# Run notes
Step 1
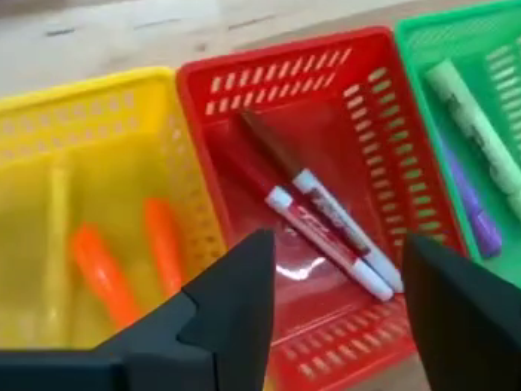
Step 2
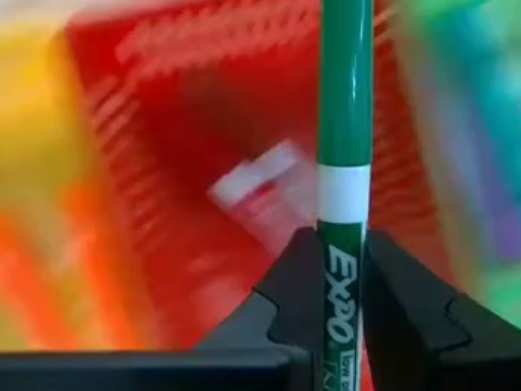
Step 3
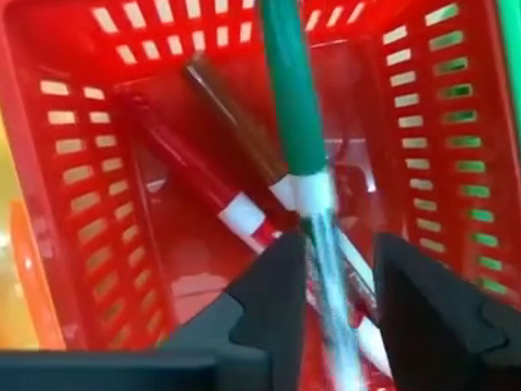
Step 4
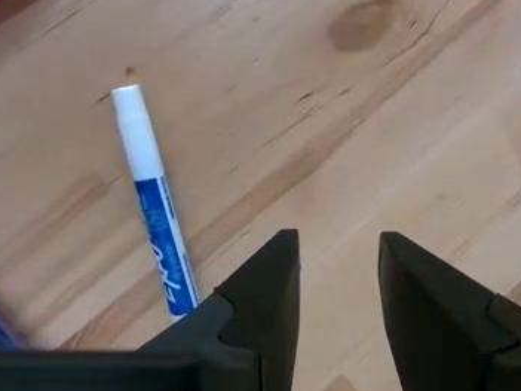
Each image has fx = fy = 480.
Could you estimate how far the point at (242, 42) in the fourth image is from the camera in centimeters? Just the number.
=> 16.3
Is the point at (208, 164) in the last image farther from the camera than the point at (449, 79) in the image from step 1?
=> No
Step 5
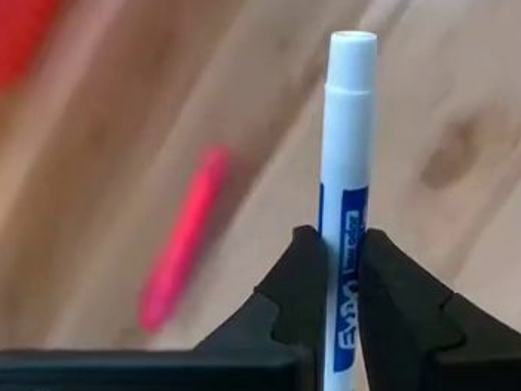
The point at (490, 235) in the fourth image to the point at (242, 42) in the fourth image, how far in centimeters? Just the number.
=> 14.8
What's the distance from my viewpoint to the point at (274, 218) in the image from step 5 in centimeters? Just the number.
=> 21.4
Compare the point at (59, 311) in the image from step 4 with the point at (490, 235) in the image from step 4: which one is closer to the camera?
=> point at (59, 311) in the image from step 4
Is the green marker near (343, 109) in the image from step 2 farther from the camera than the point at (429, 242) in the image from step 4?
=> No
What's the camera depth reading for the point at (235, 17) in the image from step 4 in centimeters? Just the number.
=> 16.0
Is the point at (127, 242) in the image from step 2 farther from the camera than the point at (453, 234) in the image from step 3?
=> Yes
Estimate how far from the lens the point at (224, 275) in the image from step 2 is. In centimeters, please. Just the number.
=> 21.3
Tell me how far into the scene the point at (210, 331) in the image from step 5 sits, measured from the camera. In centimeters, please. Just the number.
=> 23.2
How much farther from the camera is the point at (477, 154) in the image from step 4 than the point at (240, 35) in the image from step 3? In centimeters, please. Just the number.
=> 6.7
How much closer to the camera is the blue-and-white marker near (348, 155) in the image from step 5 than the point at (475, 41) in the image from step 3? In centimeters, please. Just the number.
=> 2.6
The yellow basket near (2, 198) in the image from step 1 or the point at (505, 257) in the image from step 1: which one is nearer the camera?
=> yellow basket near (2, 198) in the image from step 1
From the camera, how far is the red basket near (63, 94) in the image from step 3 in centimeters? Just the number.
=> 11.9
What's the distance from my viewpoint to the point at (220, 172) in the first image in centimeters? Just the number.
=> 25.9
